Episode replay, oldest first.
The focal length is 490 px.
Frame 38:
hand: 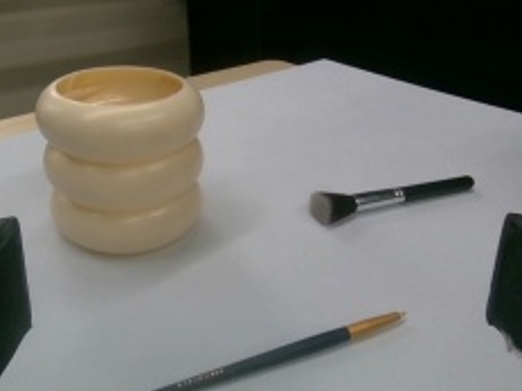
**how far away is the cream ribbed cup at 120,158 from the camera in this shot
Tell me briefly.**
Approximately 27.5 cm.

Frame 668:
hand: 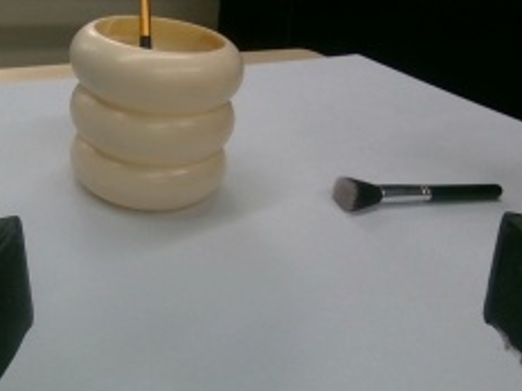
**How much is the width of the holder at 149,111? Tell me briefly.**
Close to 9.4 cm.

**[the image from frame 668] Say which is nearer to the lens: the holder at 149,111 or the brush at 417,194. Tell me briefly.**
The closer one is the holder.

